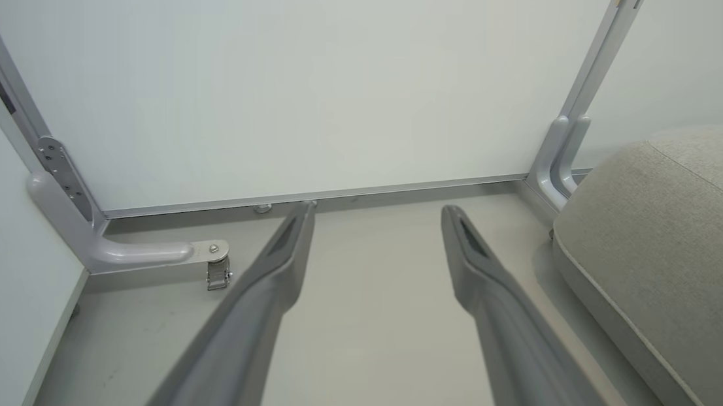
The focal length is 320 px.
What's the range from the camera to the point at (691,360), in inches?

Looks like 14.3 inches.

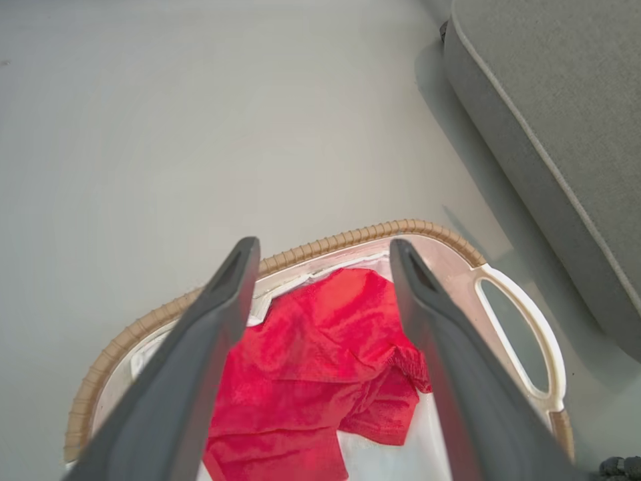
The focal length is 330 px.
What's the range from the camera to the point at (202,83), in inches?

Looks like 16.2 inches.

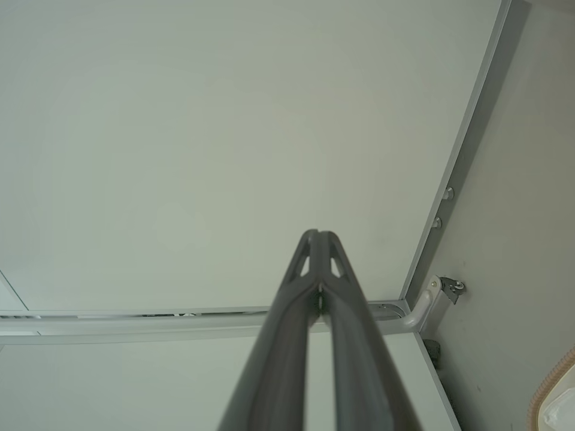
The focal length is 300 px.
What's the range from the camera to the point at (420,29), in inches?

Looks like 20.2 inches.

